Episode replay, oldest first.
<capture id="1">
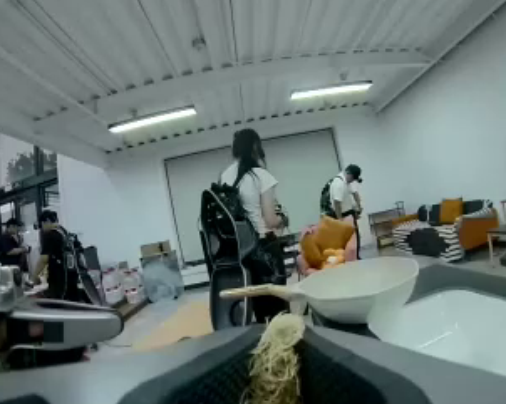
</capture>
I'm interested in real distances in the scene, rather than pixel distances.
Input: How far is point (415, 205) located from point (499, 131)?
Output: Roughly 2.26 m.
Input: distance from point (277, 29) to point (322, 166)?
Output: Roughly 3.07 m.
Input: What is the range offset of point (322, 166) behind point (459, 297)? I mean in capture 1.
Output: Roughly 4.49 m.
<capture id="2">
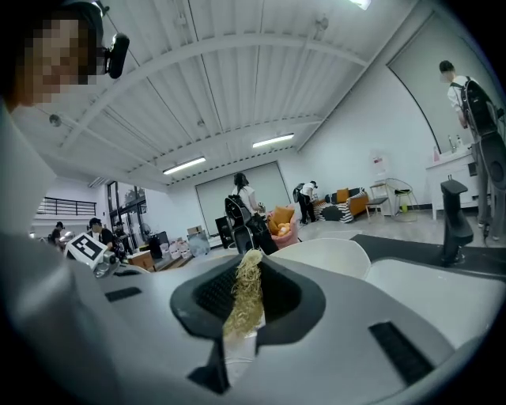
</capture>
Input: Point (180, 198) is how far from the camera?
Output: Roughly 4.40 m.
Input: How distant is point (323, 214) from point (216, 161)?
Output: Roughly 3.89 m.
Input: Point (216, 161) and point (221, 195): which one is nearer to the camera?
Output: Point (216, 161).
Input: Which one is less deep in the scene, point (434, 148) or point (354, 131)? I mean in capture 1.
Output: Point (434, 148).
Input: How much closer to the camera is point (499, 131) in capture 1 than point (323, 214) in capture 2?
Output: 1.13 m.
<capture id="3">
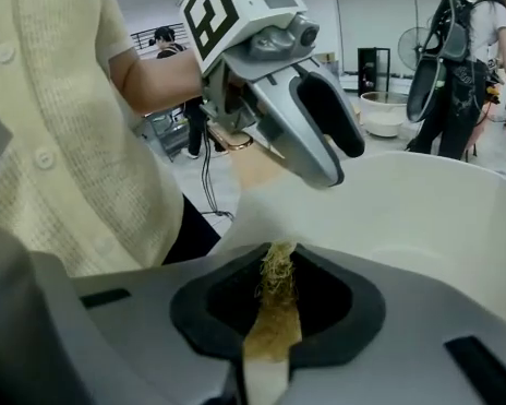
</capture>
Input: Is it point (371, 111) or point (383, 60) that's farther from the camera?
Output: Point (383, 60).
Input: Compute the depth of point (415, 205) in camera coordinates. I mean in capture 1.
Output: Roughly 4.20 m.
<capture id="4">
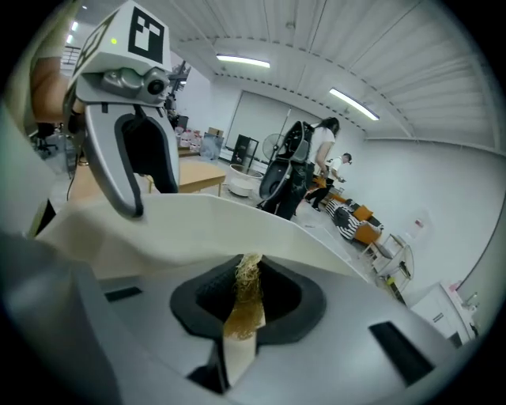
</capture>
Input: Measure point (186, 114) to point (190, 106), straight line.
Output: Roughly 0.37 m.
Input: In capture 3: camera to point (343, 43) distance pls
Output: Roughly 2.30 m.
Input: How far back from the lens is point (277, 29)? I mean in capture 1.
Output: Roughly 2.34 m.
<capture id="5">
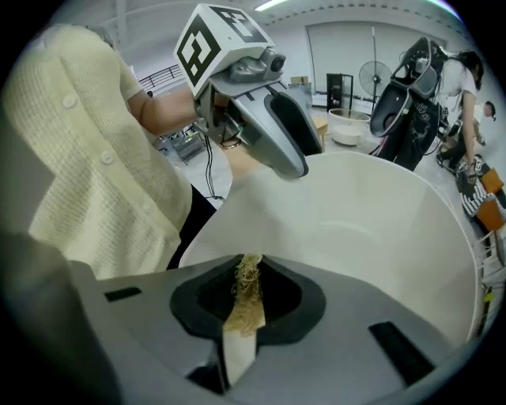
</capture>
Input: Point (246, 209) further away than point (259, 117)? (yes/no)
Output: Yes.
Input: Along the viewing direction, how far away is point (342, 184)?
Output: Roughly 0.14 m.
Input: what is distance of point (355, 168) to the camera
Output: Roughly 0.12 m.
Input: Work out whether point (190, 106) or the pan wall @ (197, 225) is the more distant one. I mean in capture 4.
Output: Point (190, 106).
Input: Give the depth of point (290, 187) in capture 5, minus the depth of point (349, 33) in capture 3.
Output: -1.87 m.
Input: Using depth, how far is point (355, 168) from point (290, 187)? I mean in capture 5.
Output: Roughly 0.09 m.
